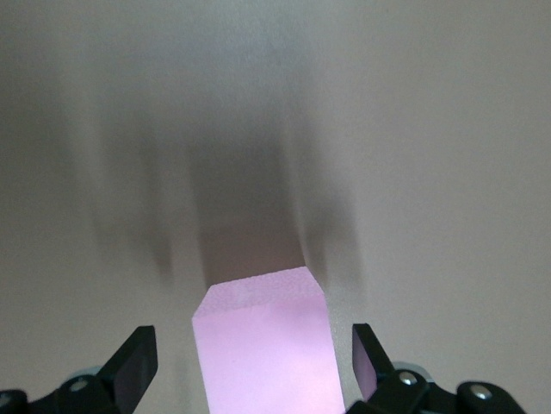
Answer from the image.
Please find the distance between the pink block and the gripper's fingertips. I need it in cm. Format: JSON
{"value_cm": 1.9}

